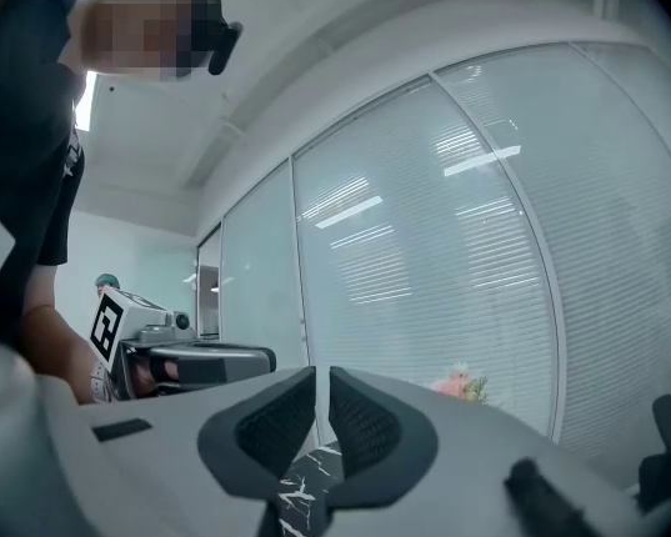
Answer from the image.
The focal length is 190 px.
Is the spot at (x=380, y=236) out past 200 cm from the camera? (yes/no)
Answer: no
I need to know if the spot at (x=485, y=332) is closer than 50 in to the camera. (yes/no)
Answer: yes
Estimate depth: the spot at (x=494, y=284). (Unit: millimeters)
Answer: 576 mm
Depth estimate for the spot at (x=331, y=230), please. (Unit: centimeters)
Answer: 100.5 cm
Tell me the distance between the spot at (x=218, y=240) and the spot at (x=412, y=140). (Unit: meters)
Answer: 2.171 m
